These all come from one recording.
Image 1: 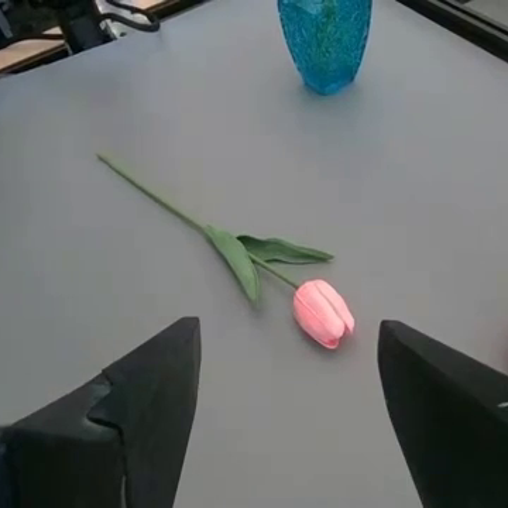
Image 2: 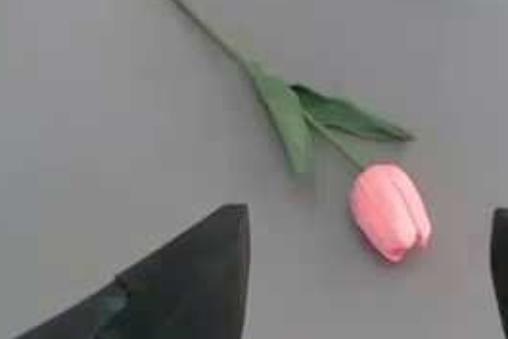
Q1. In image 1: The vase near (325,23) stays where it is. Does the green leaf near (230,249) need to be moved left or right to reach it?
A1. right

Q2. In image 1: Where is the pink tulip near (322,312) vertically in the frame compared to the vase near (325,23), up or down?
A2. down

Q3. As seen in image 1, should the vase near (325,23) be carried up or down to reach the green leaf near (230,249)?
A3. down

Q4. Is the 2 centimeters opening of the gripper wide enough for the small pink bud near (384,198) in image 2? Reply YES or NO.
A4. NO

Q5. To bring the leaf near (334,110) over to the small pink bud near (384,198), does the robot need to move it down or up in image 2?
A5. down

